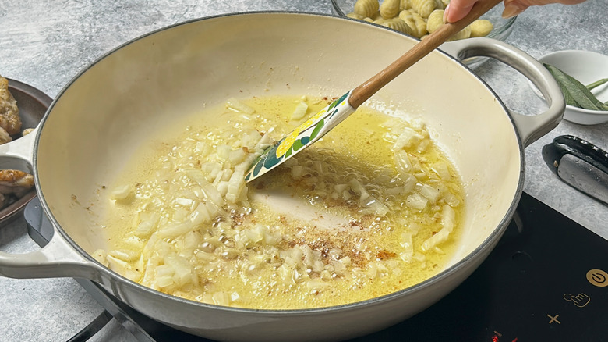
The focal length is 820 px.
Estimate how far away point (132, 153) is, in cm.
64.0
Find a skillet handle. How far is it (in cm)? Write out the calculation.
Position in the image: (530, 72)
Edge pixels: (475, 39), (556, 125)
Span in the image = √((556 − 475)² + (125 − 39)²) = 118 px
Real span ≈ 8.0 cm
Depth = focal length × real span / span in the image = 820 × 8.0 / 118 = 55.6 cm
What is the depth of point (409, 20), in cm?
72.2
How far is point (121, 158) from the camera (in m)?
0.63
